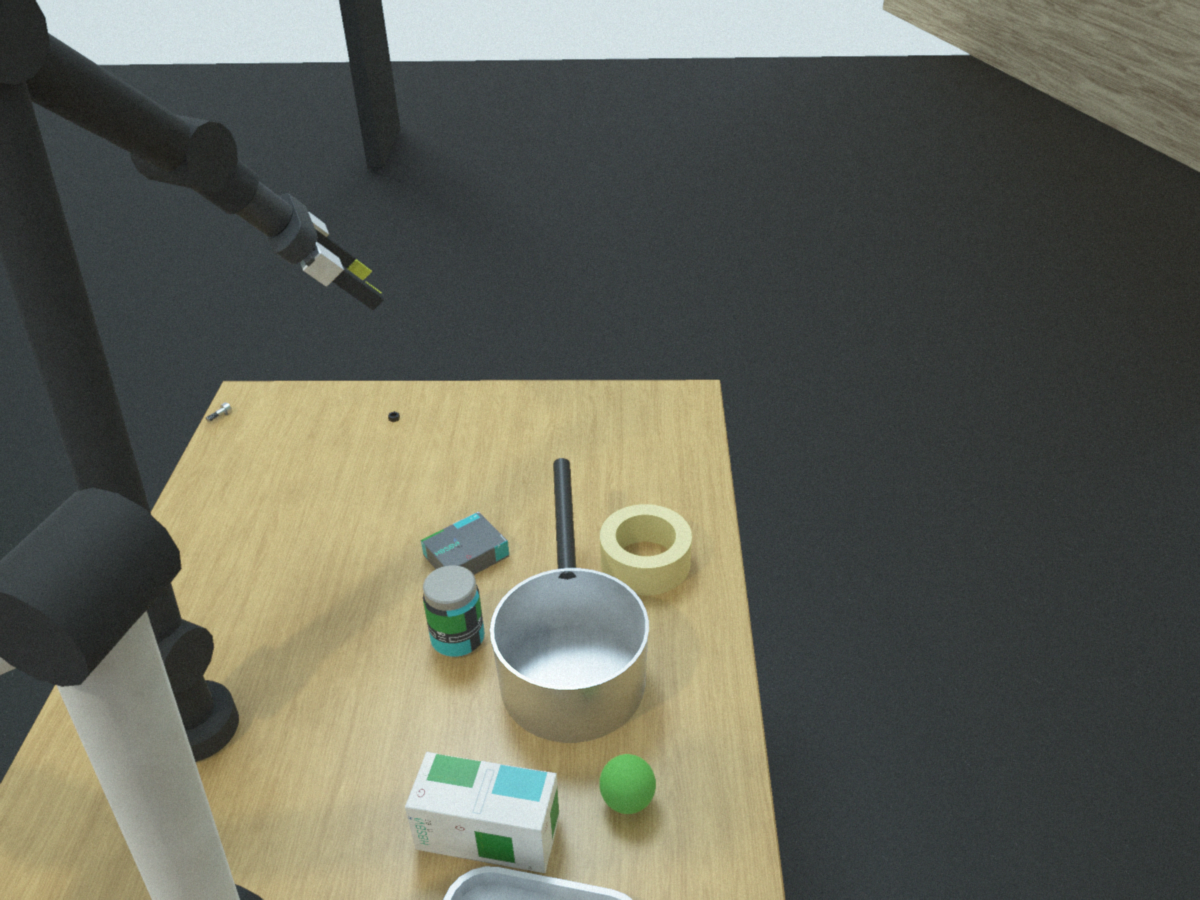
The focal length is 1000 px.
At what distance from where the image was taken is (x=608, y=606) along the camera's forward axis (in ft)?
3.79

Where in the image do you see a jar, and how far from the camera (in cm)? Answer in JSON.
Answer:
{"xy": [453, 611], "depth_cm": 111.4}

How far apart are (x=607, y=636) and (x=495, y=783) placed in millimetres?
273

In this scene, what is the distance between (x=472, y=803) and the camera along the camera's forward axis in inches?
36.62

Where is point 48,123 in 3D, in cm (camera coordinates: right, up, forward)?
(-255.4, 151.2, 461.6)

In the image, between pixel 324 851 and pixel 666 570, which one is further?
pixel 666 570

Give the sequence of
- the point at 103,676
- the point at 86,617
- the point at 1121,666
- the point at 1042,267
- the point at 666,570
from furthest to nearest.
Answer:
the point at 1042,267, the point at 1121,666, the point at 666,570, the point at 103,676, the point at 86,617

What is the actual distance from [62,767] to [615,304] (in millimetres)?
2415

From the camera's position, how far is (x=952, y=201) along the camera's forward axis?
149.56 inches

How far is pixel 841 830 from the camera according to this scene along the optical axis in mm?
1790

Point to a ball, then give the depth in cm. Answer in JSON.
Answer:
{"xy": [627, 784], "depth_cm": 97.0}

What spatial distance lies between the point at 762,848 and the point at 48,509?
2194 mm

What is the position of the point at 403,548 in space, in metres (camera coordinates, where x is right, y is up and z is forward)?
(-0.257, -0.129, 1.306)

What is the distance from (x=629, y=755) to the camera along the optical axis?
3.271ft

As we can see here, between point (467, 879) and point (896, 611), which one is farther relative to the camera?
point (896, 611)

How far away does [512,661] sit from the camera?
115.1 centimetres

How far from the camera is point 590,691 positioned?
1.01m

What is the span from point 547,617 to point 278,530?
0.41 meters

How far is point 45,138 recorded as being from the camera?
14.669 feet
